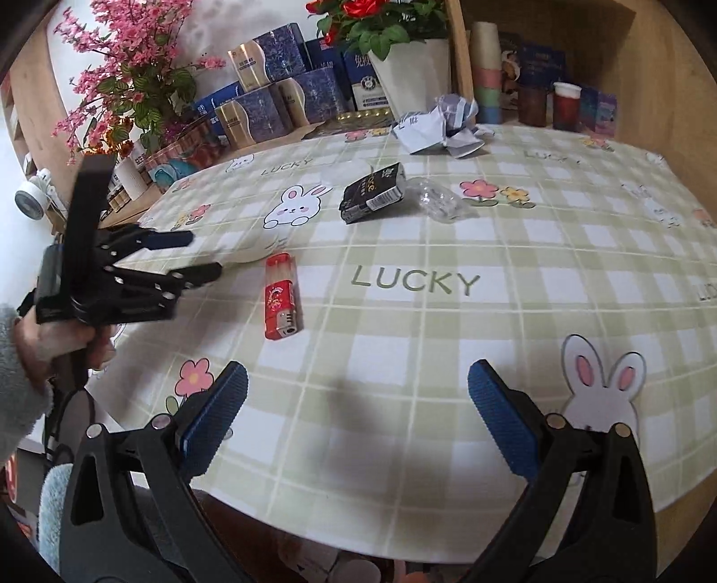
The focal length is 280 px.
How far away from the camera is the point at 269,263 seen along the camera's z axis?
23.3 centimetres

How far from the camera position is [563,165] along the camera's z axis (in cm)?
26.7

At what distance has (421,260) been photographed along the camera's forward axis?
20.6 centimetres

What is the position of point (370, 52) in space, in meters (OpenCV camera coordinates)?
(0.021, -0.453, 0.389)

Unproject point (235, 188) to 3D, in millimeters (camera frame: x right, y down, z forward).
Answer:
(-207, -166, 408)

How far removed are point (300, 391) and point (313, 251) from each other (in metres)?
0.13

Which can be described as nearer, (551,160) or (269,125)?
(551,160)

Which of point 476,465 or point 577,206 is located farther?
point 577,206

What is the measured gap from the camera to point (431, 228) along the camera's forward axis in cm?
22.9

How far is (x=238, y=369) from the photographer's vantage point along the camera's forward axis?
4.04 inches

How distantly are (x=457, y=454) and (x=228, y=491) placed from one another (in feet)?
0.44

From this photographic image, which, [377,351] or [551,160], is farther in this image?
[551,160]

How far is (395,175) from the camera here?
224mm

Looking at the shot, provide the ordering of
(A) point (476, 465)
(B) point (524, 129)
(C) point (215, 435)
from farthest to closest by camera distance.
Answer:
(B) point (524, 129) > (A) point (476, 465) > (C) point (215, 435)

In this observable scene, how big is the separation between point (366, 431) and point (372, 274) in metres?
0.12

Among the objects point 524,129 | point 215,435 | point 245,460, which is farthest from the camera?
point 524,129

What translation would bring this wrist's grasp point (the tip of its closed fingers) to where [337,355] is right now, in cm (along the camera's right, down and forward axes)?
(-1.5, 0.6, 4.0)

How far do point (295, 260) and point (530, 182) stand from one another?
0.872 feet

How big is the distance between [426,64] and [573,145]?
297mm

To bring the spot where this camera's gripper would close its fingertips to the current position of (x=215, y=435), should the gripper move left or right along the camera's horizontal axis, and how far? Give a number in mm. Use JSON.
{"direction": "left", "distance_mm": 50}

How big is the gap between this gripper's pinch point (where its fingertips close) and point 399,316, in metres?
0.06

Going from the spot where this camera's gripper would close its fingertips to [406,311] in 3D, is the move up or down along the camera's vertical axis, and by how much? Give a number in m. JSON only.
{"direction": "up", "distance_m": 0.021}

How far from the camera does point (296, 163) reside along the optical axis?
408 millimetres

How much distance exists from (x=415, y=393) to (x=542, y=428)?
8.6cm

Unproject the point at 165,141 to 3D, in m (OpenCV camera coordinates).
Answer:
(-0.753, -0.565, 0.764)

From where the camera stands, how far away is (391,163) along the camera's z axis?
0.33 m

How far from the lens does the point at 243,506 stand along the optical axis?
11.1 cm
